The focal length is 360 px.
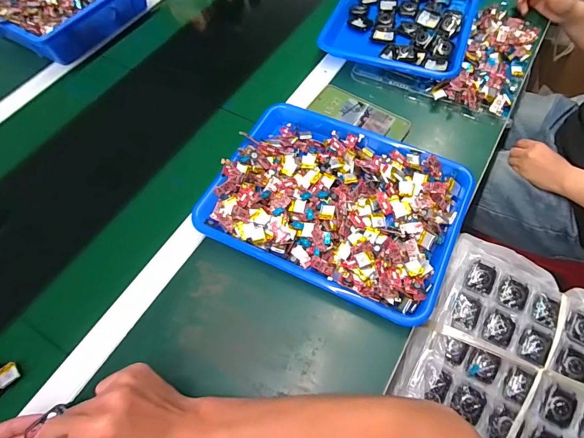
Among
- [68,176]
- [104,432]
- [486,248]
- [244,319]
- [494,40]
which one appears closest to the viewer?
[104,432]

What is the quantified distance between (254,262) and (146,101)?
0.428 metres

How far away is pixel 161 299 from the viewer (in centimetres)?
47.4

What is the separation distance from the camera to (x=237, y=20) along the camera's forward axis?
1.218 metres

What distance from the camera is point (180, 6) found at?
0.856 meters

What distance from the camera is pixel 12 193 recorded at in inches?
24.25

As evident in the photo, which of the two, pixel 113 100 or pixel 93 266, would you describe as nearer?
pixel 93 266

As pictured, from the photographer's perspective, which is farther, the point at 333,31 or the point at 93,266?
the point at 333,31

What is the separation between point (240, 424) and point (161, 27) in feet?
2.680

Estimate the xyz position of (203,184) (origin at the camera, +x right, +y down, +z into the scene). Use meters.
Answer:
(-0.119, -0.048, 0.516)

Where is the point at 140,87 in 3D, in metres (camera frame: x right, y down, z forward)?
(-0.277, -0.243, 0.707)

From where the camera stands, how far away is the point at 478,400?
17.44 inches

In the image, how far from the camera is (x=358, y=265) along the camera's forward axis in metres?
0.437

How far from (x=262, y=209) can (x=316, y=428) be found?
0.849 ft

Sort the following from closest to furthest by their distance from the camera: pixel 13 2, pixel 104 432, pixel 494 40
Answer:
pixel 104 432, pixel 494 40, pixel 13 2

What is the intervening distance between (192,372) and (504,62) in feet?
2.234

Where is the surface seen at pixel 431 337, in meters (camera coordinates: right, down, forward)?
(0.195, 0.164, 0.486)

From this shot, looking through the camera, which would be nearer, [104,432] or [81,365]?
[104,432]

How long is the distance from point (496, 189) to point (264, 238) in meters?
0.476

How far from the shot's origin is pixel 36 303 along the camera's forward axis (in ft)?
1.640

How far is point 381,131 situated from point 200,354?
0.405 m

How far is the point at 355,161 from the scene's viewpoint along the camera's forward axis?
0.503 metres

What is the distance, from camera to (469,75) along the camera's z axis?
57.2 centimetres
